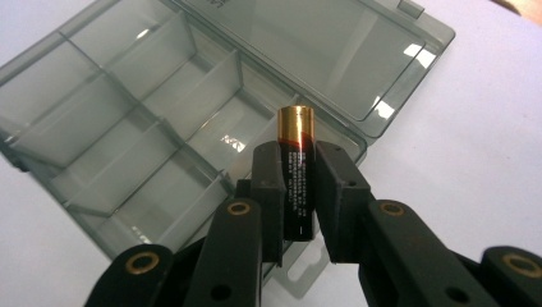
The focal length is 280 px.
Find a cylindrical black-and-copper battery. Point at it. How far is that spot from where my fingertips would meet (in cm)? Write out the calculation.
Where the fingertips would meet: pixel (292, 169), depth ≈ 11.2 cm
Cylindrical black-and-copper battery: pixel (295, 117), depth ≈ 9.0 cm
Forward = object depth − fingertip depth = 9.0 − 11.2 = -2.2 cm
Right of the fingertips ≈ -0.1 cm
Down from the fingertips ≈ -1.8 cm
Total distance = √(forward² + right² + down²) = √((-2.2)² + (-0.1)² + (-1.8)²) = 2.8 cm
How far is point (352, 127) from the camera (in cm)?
15.5
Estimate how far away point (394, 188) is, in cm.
18.3
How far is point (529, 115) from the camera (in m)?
0.200
